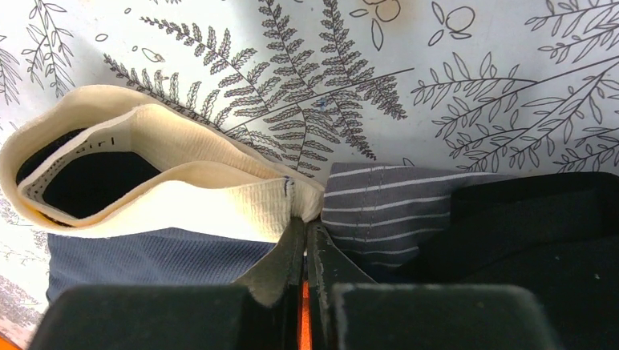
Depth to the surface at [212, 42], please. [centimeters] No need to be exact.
12cm
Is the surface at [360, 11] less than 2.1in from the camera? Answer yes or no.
No
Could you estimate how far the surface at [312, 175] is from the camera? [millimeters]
140mm
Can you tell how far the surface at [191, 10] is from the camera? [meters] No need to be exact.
0.12m
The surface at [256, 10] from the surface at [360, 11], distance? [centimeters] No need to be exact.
3cm
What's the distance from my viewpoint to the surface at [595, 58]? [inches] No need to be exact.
4in
